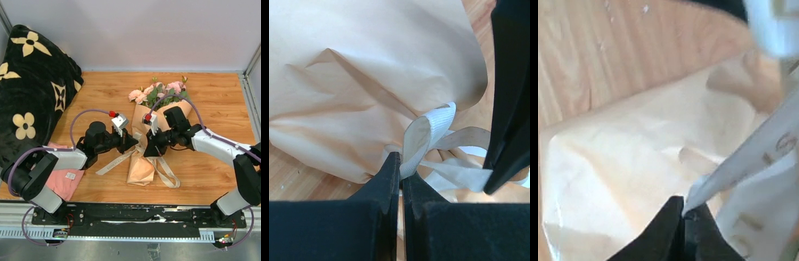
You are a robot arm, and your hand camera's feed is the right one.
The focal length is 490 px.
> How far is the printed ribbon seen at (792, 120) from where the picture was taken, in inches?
4.9
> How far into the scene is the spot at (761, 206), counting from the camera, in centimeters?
15.5
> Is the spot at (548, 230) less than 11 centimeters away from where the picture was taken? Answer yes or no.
no
